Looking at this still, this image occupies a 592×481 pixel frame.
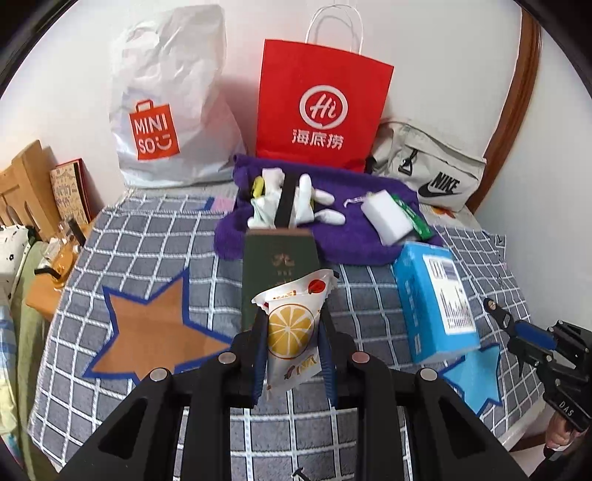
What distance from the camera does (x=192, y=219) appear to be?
1.066ft

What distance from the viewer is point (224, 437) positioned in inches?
1.77

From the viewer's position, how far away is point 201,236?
0.303 metres

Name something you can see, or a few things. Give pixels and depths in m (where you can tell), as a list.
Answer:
- dark green box [278, 273]: 0.213 m
- beige Nike bag [433, 167]: 0.400 m
- green packet [414, 216]: 0.359 m
- wooden headboard [22, 178]
- red paper bag [322, 100]: 0.319 m
- blue box [433, 299]: 0.226 m

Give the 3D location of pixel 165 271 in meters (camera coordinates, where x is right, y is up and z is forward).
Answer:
(-0.164, -0.018, 0.262)

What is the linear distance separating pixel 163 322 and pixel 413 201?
1.513 ft

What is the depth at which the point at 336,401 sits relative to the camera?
0.215 ft

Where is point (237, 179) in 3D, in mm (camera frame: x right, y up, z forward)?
(-89, 127, 347)

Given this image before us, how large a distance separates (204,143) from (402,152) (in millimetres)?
390

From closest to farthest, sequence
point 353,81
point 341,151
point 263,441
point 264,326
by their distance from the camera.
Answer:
point 264,326
point 263,441
point 353,81
point 341,151

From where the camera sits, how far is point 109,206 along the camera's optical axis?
29.8 centimetres

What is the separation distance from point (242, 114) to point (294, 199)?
0.273 metres

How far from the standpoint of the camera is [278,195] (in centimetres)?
31.2

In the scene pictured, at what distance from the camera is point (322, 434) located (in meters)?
0.171

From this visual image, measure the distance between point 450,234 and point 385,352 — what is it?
13.47 inches

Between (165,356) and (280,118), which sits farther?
(280,118)

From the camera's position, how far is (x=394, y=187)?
1.401 ft

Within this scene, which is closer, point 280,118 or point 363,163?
point 280,118
